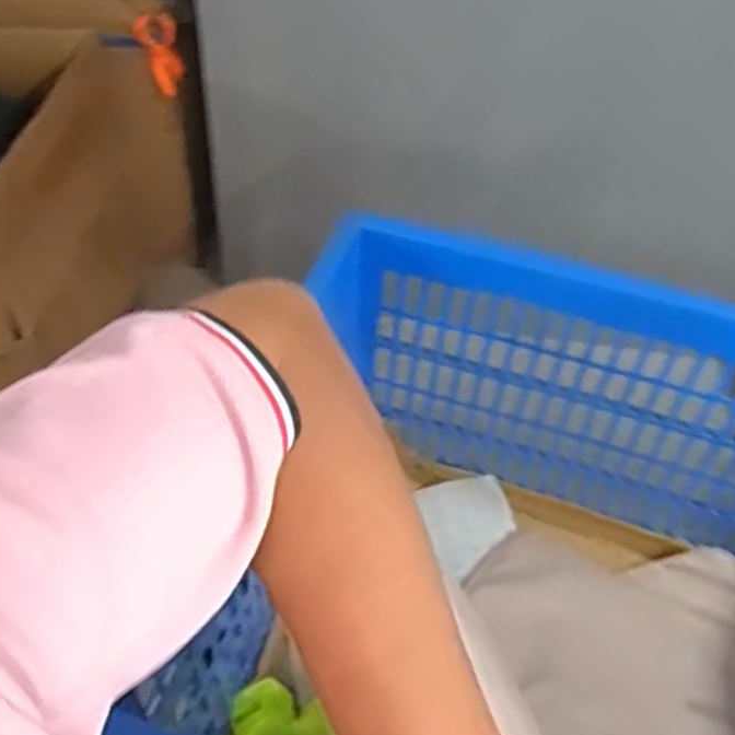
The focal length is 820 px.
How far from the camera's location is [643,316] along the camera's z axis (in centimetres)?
95.0

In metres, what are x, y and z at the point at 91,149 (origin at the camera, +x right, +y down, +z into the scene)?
(-0.410, -0.325, 1.178)

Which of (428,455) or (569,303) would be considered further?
(428,455)

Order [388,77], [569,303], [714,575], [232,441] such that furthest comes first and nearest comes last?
[388,77] → [714,575] → [569,303] → [232,441]

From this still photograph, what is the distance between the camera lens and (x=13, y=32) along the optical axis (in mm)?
1195

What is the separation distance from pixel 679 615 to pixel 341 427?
97.3 centimetres

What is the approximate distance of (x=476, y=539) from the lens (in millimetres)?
1228

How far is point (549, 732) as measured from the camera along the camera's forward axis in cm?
105.4

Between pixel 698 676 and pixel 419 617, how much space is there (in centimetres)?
93.7

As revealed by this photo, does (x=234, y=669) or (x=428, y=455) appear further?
(x=428, y=455)

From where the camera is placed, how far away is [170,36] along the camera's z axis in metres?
1.234

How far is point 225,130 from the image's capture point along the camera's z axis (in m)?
1.346

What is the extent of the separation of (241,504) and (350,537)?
40mm

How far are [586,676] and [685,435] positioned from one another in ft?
1.085

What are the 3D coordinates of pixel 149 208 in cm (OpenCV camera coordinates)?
(-36.0, -26.5, 132.2)

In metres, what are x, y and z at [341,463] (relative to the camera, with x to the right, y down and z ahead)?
(-0.010, 0.033, 0.303)

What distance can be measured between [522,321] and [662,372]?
17.2 cm

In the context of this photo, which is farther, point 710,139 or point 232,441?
point 710,139

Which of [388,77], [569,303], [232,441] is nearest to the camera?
[232,441]

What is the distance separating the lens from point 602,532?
1.217 meters

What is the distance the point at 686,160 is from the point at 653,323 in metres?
0.449

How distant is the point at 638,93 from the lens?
1.243 meters

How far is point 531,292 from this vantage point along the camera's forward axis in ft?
3.184
